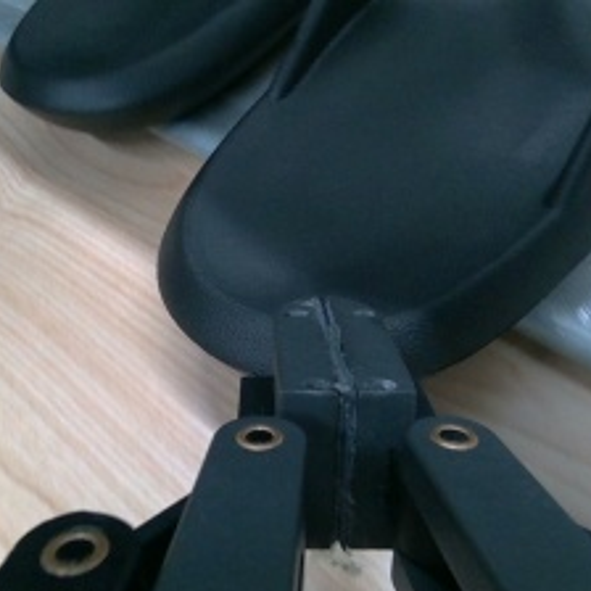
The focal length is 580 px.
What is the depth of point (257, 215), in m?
0.137
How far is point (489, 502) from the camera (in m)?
0.061
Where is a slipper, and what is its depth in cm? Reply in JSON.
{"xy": [112, 62], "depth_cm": 17.9}
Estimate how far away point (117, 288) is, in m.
0.178
